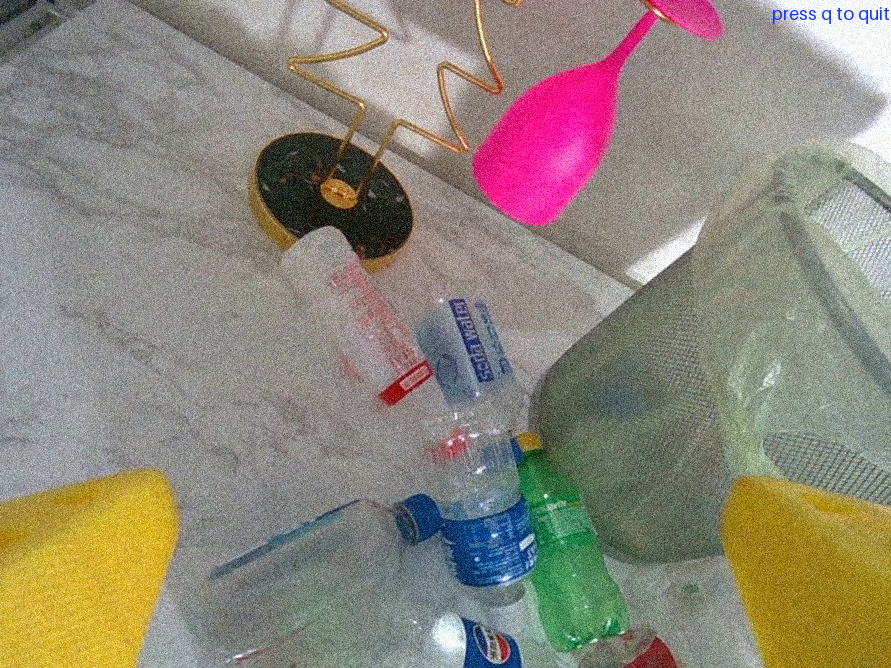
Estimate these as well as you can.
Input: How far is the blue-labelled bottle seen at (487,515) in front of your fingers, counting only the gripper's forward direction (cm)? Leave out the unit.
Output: 18.7
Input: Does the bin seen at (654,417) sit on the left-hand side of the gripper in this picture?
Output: no
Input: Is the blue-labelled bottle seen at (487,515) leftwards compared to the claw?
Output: no
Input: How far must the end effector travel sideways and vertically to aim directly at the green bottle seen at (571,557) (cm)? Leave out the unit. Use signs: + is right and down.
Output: 8.8, 26.3
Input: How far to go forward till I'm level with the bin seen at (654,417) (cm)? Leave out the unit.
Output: 23.2
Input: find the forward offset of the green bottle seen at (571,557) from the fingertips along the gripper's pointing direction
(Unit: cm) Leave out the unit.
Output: 19.5
